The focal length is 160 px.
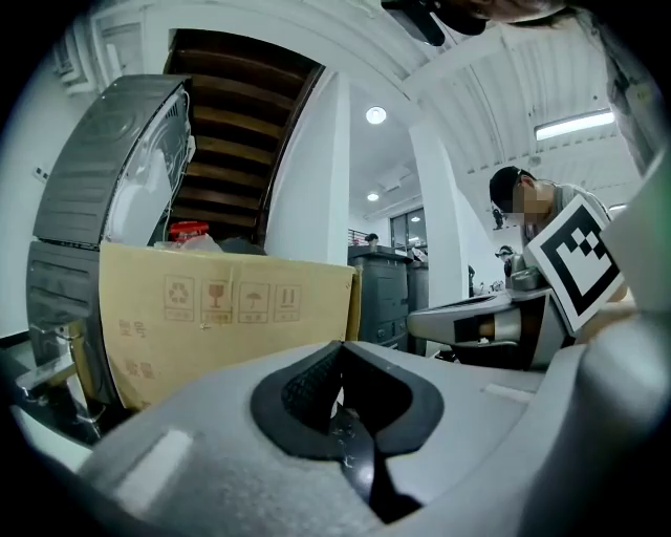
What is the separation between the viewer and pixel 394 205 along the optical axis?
613.3 centimetres

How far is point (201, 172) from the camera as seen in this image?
111.2 cm

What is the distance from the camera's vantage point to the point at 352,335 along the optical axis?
1.290ft

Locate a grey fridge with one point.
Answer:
(105,178)

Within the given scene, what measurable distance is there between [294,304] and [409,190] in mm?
6750

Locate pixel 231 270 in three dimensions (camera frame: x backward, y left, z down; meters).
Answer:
(-0.217, 0.165, 0.006)

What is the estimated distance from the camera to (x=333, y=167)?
2.056 feet

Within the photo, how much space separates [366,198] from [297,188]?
5.842m

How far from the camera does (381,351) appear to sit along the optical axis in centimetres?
8.9

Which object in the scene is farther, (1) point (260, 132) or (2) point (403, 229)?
(2) point (403, 229)

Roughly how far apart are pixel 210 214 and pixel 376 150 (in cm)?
488.6

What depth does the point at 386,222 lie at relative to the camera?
6976 millimetres

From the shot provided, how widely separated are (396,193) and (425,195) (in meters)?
5.583

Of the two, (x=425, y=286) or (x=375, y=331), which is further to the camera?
(x=425, y=286)

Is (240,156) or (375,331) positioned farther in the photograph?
(240,156)

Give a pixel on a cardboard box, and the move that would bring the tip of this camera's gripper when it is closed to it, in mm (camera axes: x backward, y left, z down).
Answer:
[224,314], offset (-102, 185, 21)

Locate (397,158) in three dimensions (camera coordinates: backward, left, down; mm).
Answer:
(-4535, -2001, -3613)

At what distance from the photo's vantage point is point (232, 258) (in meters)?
0.219

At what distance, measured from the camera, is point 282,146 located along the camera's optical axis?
3.914ft
